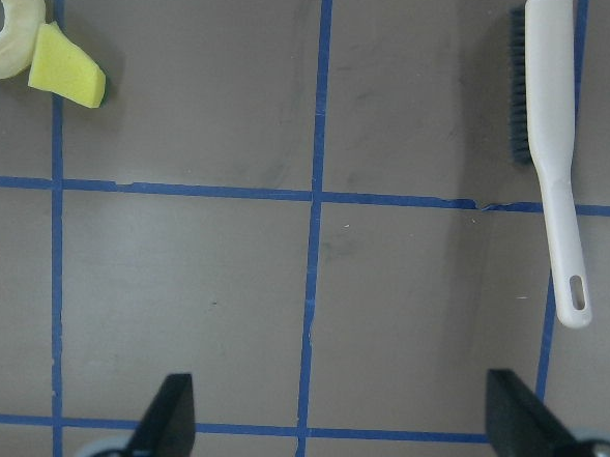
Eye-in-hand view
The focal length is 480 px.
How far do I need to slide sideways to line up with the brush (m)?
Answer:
right: 0.194 meters
